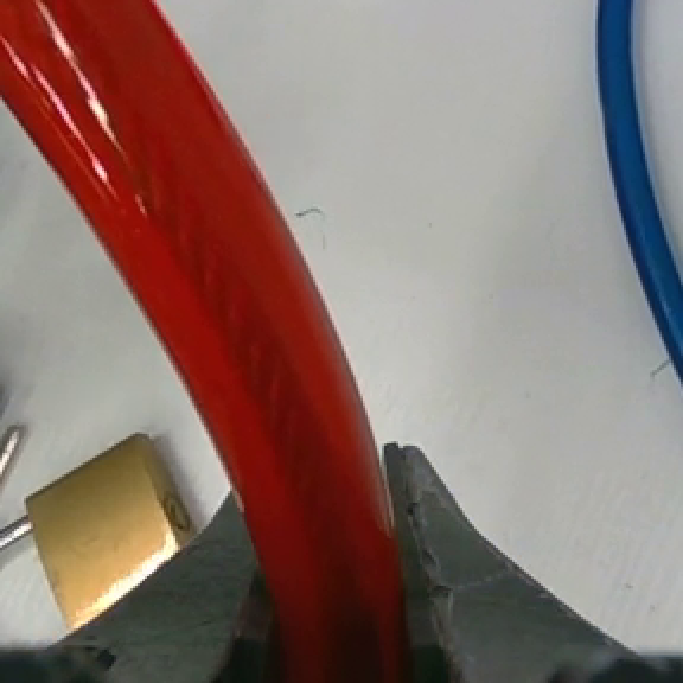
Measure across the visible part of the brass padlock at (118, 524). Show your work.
Real size ~ 5.3 cm
Endpoints: (44, 561), (177, 495)
Size in pixels = sqrt((177 - 44)**2 + (561 - 495)**2) = 148 px
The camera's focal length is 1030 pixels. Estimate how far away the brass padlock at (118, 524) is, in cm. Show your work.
Distance from the camera = focal length * real size / size in pixels = 1030 * 5.3 / 148 = 36.9 cm
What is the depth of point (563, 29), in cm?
35.5
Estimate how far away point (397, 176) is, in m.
0.36
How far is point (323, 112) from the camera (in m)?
0.38
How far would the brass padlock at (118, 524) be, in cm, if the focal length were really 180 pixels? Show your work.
Distance from the camera = focal length * real size / size in pixels = 180 * 5.3 / 148 = 6.4 cm
